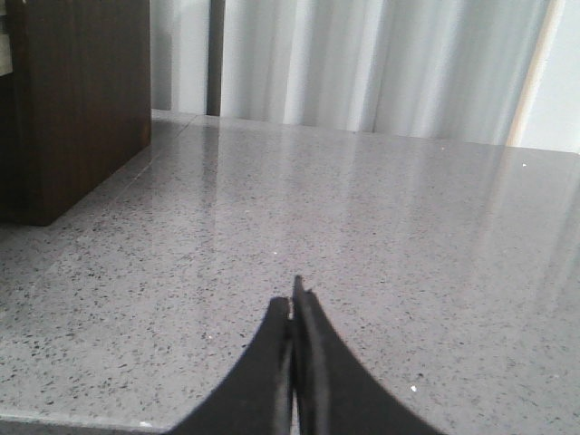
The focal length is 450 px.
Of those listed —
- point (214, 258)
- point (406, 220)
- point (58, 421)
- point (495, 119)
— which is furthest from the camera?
point (495, 119)

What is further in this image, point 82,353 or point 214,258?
point 214,258

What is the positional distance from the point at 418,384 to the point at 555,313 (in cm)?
14.2

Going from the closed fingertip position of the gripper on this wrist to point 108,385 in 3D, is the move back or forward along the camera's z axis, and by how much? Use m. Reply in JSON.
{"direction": "forward", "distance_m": 0.098}

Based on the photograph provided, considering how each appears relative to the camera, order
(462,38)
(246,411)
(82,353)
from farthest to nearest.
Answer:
(462,38) > (82,353) > (246,411)

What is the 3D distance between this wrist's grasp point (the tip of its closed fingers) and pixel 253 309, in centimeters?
16.9

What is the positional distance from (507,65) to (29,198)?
71.3 cm

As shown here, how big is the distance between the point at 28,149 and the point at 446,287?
31.9 cm

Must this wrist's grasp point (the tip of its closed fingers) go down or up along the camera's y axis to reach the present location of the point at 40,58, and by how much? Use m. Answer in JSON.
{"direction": "up", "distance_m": 0.135}

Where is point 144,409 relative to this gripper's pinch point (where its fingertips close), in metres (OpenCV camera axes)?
(-0.068, 0.060, 0.088)

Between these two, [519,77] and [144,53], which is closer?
[144,53]

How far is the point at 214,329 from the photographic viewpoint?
0.26 meters

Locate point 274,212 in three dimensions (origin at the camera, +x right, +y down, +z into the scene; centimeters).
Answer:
(-1.2, 0.5, 42.0)

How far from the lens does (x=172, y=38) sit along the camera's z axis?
72.0 cm

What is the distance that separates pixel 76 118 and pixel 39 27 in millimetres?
83

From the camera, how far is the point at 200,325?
0.26m

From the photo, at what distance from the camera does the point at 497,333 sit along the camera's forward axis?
285 millimetres

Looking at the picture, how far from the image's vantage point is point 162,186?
0.45 m

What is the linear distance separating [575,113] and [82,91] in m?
0.76

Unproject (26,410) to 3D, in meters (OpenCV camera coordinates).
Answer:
(-0.115, 0.090, 0.198)

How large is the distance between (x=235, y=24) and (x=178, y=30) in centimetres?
9.2

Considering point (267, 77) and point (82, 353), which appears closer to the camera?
point (82, 353)

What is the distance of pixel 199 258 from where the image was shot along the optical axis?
32.9 centimetres

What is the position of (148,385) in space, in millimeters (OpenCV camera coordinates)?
(-67, 86, 217)

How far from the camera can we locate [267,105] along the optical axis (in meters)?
0.77

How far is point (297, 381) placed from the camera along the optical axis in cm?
9.2

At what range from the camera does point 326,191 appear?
1.592ft
